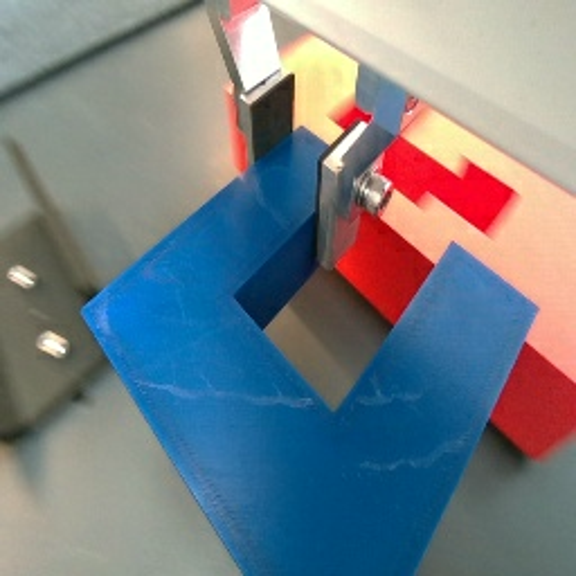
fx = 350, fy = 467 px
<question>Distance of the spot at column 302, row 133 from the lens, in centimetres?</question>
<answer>15.6</answer>
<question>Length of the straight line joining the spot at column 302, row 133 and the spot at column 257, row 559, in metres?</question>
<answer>0.125</answer>
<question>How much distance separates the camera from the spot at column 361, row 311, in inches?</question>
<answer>8.4</answer>
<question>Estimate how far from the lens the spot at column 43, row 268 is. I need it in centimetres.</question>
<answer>22.7</answer>
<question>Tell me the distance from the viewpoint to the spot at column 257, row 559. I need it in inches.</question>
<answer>3.2</answer>
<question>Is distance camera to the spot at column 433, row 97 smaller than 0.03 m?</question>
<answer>no</answer>
